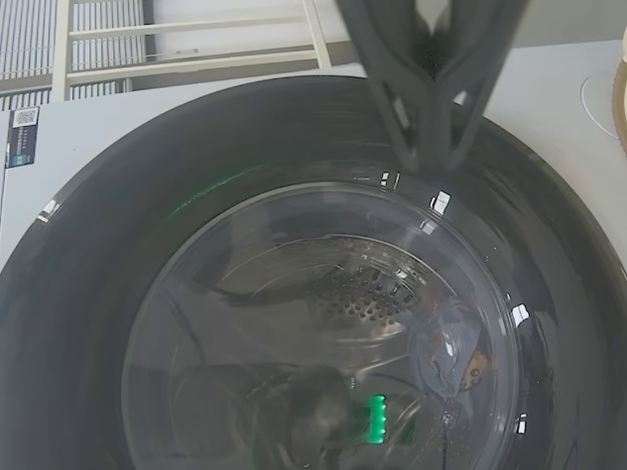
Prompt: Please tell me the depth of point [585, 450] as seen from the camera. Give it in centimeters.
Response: Around 32.2 cm.

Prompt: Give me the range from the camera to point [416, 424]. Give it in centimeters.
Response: Its depth is about 39.9 cm.

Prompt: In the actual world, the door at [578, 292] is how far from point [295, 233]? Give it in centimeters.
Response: Approximately 24.7 cm.

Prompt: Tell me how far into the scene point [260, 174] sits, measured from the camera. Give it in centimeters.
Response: Approximately 43.2 cm.

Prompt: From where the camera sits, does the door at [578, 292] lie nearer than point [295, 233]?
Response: yes

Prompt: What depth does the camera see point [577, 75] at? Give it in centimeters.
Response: 51.3 cm.

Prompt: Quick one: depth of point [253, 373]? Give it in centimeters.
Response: Somewhere near 40.3 cm.

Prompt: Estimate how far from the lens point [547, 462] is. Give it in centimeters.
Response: Roughly 33.0 cm from the viewpoint.

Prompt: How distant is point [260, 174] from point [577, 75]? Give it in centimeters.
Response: It comes to 38.6 cm.

